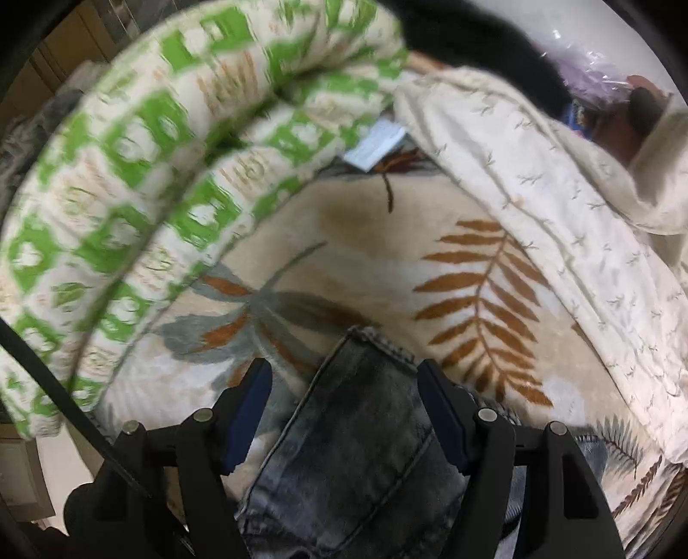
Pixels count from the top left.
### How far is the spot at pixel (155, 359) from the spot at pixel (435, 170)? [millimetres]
Roughly 245 millimetres

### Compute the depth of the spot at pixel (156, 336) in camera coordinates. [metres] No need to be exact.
Roughly 0.15 metres

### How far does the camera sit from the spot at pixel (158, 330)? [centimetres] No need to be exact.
Roughly 15 centimetres

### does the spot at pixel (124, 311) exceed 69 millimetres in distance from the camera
Yes

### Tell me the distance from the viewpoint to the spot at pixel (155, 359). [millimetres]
Roughly 143 millimetres

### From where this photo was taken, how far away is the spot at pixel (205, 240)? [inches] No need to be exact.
Roughly 6 inches

